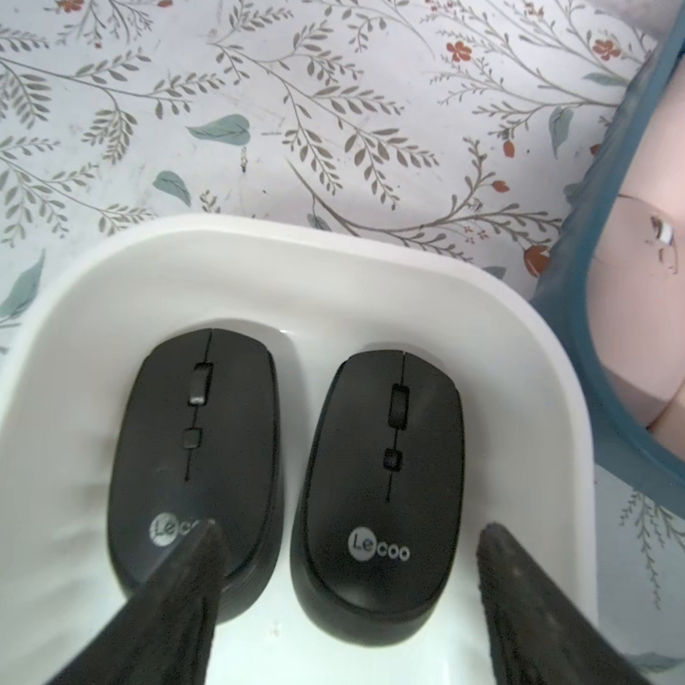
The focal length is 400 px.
Q: Please indicate whether the robot's gripper is to the left or right of the black mouse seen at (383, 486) in the image.
A: Left.
Q: Determine whether a 10 centimeters forward translation of the gripper moves the fingertips beyond the point level with the black mouse. True or false?
A: True.
